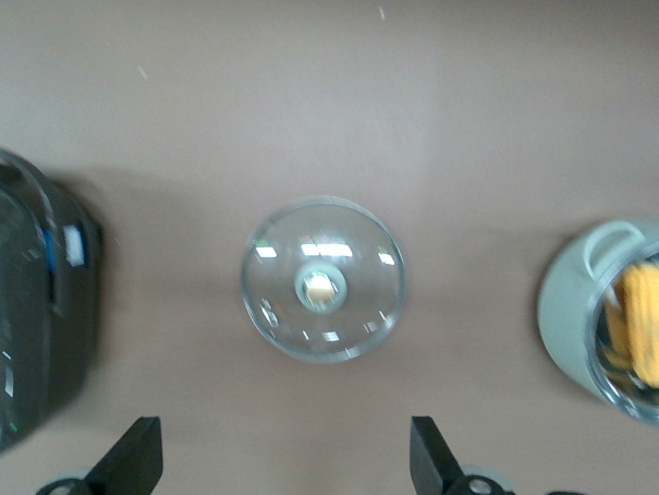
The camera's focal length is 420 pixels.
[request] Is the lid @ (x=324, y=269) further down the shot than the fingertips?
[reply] no
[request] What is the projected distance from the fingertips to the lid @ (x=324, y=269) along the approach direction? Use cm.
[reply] 42 cm
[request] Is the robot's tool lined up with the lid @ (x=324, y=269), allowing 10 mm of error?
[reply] no
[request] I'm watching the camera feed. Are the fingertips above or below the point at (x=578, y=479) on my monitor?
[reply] above
